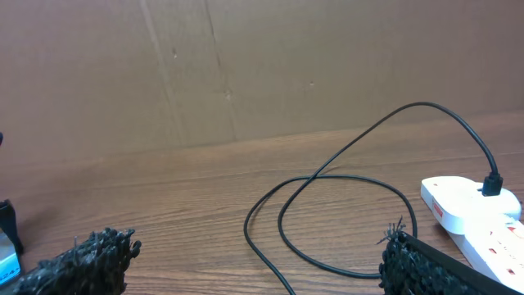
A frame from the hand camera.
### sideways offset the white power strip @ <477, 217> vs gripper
21 centimetres to the right

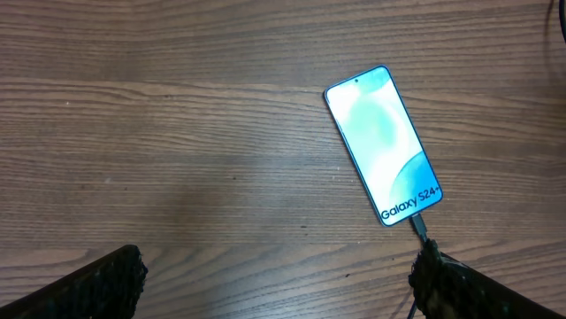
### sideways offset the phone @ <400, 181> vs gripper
12 centimetres to the right

